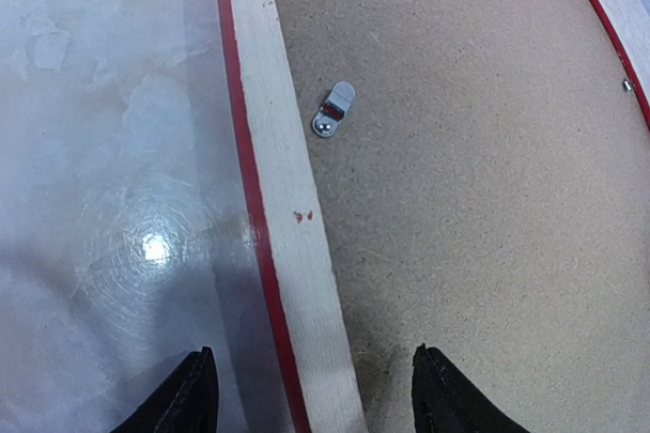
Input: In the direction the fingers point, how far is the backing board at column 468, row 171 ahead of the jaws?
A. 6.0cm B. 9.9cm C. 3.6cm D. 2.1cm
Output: A
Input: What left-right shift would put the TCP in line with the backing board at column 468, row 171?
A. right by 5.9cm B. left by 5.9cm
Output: A
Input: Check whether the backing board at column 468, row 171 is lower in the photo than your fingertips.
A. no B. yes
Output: A
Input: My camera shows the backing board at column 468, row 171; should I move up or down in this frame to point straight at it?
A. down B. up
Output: B
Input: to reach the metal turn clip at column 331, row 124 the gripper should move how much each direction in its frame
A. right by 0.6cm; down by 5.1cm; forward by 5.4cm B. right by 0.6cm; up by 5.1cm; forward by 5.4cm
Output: B
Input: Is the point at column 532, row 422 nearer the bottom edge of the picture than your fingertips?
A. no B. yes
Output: B
